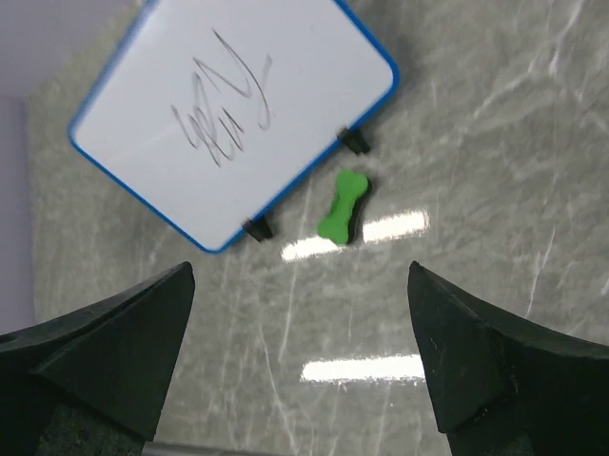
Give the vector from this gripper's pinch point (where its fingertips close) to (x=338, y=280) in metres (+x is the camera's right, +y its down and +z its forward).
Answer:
(0.032, 0.039, 0.242)

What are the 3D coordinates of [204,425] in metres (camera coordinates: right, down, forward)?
(-0.141, 0.260, 0.483)

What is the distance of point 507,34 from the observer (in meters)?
0.318

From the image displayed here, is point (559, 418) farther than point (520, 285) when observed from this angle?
No

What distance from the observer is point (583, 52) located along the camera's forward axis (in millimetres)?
289

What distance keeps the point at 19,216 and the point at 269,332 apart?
0.679 meters

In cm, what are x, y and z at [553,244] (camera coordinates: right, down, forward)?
(19.1, 1.5, 29.3)

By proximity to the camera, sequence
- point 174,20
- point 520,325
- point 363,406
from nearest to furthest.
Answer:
point 520,325 → point 174,20 → point 363,406

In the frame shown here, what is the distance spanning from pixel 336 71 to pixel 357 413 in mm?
332

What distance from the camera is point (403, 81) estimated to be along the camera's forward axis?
36.5 centimetres

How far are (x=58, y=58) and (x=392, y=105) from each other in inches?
28.60

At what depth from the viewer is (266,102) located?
1.185 feet

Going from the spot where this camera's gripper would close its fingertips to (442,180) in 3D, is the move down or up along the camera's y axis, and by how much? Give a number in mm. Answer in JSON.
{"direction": "up", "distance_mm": 61}

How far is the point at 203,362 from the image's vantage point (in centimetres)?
48.9

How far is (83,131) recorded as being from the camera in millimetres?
392

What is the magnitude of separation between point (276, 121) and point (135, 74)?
0.468 feet

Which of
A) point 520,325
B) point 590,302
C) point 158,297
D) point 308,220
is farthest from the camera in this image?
point 308,220

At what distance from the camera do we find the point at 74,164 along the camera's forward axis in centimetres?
69.4

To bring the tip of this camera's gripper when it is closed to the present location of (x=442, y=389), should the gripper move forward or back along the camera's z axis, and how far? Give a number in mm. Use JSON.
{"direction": "back", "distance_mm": 40}

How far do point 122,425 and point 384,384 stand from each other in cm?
30.8

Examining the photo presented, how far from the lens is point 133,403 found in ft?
0.328

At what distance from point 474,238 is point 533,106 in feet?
0.389

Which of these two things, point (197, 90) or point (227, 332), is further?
point (227, 332)

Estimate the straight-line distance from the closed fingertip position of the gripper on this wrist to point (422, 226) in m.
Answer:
0.227

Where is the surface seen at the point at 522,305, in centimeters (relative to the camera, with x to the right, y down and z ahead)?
(17.2, 6.5, 30.2)

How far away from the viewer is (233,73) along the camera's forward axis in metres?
0.351

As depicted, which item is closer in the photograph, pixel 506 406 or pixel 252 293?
pixel 506 406
